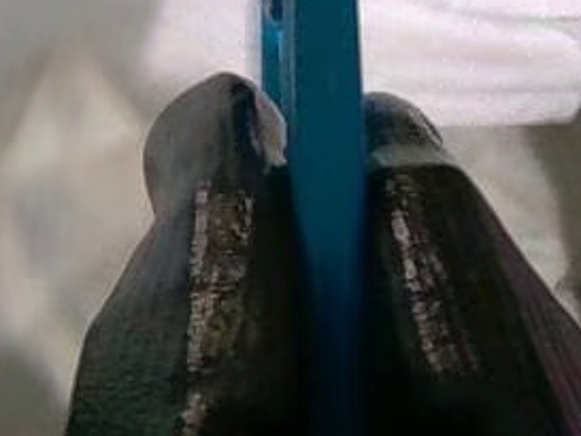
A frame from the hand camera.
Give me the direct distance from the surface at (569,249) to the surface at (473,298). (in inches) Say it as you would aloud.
thirty-three inches
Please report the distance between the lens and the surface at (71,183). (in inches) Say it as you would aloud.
thirty-four inches
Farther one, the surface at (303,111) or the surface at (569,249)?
the surface at (569,249)
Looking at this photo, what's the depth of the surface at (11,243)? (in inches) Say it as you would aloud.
thirty-four inches
